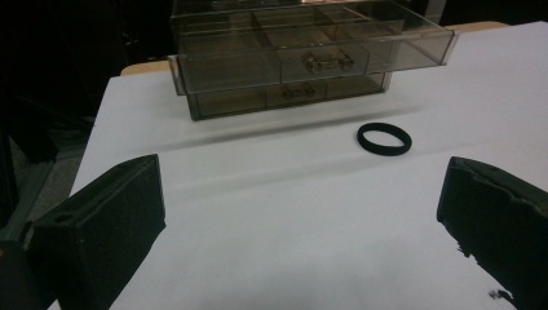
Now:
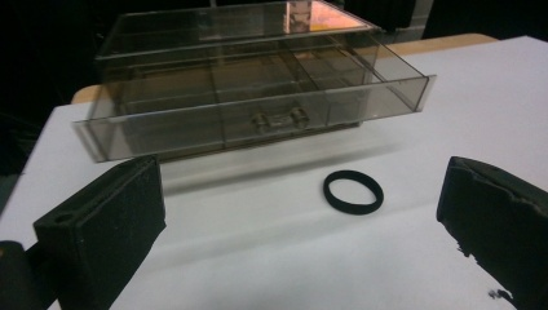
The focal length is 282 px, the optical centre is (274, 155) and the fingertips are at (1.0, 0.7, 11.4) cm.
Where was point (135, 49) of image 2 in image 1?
[200, 12]
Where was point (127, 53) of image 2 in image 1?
[196, 13]
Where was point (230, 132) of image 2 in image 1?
[286, 75]
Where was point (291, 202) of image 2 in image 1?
[329, 146]
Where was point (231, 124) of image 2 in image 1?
[288, 68]
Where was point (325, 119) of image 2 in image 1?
[363, 68]
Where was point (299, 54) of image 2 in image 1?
[336, 21]
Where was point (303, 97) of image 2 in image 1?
[346, 45]
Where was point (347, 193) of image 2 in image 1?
[379, 139]
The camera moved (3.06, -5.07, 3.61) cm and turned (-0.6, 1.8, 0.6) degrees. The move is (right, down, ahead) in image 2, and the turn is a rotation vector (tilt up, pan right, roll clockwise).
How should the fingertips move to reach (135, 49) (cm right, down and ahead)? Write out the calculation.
Same point in image 1: (200, 12)
Lens distortion: small
Without the rotation = (200, 12) rotated by (0.6, -1.8, -0.6) degrees = (188, 8)
Disparity in x = 188 - 135 = 53 px
Pixels from centre = 188 - 274 = -86 px
Depth = (focal length · move right - pixels from centre · move ahead) / disparity = (282 · 3.06 - (-86) · 3.61) / 53 = (862.92 - (-310.46)) / 53 = 1173.38 / 53 = 22.1 cm
Right of the camera = (x - centre x) · depth / focal length = (135 - 274) · 22.1 / 282 = -10.9 cm
Down from the camera = (y - centre y) · depth / focal length = (49 - 155) · 22.1 / 282 = -8.3 cm
From the fingertips = (right, down, depth) - fingertips = (-10.9, -8.3, 22.1) - (1.0, 0.7, 11.4) = (-11.9, -9.0, 10.7) cm
Would closing now pinch that exact spot? no
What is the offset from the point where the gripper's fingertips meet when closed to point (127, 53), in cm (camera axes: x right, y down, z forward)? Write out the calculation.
Same point in image 1: (196, 13)
Lens distortion: small
Without the rotation = (196, 13) rotated by (0.6, -1.8, -0.6) degrees = (184, 9)
Disparity in x = 184 - 127 = 57 px
Pixels from centre = 184 - 274 = -90 px
Depth = (focal length · move right - pixels from centre · move ahead) / disparity = (282 · 3.06 - (-90) · 3.61) / 57 = (862.92 - (-324.9)) / 57 = 1187.82 / 57 = 20.8 cm
Right of the camera = (x - centre x) · depth / focal length = (127 - 274) · 20.8 / 282 = -10.8 cm
Down from the camera = (y - centre y) · depth / focal length = (53 - 155) · 20.8 / 282 = -7.5 cm
From the fingertips = (right, down, depth) - fingertips = (-10.8, -7.5, 20.8) - (1.0, 0.7, 11.4) = (-11.8, -8.2, 9.4) cm
Would closing now pinch that exact spot? no
